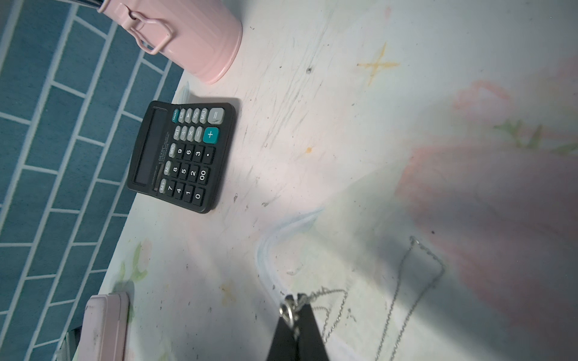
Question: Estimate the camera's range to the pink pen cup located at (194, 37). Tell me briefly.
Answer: It's roughly 22.1 centimeters from the lens.

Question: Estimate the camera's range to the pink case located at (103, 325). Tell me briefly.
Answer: It's roughly 26.9 centimeters from the lens.

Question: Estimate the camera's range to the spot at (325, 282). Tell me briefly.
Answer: It's roughly 14.2 centimeters from the lens.

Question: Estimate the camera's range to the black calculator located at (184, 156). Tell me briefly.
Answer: It's roughly 24.0 centimeters from the lens.

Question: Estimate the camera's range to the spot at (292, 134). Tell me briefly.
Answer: It's roughly 18.4 centimeters from the lens.

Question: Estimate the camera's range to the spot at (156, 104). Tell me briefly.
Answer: It's roughly 27.5 centimeters from the lens.

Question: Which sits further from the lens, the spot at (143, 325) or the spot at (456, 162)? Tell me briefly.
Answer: That's the spot at (143, 325).

